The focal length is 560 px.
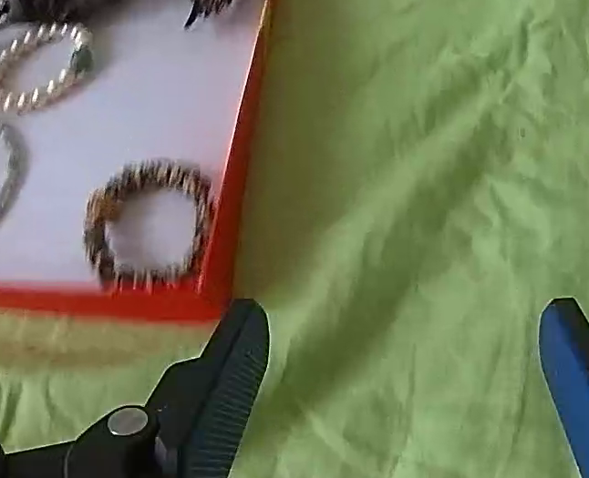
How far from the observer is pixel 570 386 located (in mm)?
88

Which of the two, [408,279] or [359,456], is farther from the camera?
[408,279]

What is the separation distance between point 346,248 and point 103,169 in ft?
0.372

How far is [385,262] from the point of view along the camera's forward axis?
0.195 m

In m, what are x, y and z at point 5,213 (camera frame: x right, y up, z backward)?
(-0.131, 0.007, -0.230)

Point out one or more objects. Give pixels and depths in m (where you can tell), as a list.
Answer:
- green sheet [484, 121]: 0.228 m
- brown bead bracelet [150, 219]
- red tray [137, 115]: 0.249 m
- pearl bracelet [35, 69]

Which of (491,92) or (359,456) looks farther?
(491,92)

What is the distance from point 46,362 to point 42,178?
3.52 inches

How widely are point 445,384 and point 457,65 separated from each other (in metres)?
0.154

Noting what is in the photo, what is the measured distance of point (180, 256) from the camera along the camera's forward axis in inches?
8.13

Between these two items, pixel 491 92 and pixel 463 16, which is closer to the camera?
pixel 491 92

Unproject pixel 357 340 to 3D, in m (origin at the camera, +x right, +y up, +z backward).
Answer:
(0.020, -0.034, -0.184)

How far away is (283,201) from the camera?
0.721 feet

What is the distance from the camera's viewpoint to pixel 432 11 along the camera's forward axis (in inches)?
10.65

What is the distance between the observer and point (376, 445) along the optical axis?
16.8 centimetres

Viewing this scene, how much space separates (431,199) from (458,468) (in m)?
0.100

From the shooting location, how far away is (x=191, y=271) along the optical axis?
0.658ft

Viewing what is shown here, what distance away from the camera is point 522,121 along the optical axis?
22.6cm
